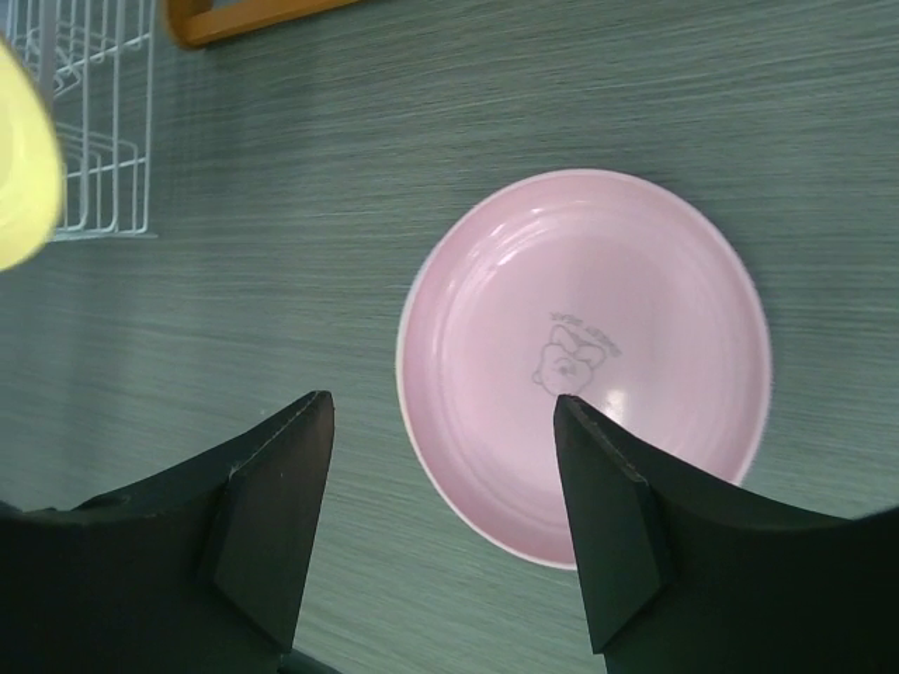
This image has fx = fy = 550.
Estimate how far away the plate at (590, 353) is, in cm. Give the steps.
Actual size ~ 19.4 cm
Edge pixels: (413, 443), (745, 271)
Apparent size = sqrt((745 - 413)**2 + (443 - 271)**2) = 374 px
Distance = focal length * actual size / apparent size = 550 * 19.4 / 374 = 28.5 cm
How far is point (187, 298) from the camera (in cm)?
48.2
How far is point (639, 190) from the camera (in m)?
0.254
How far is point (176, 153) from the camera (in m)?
0.491
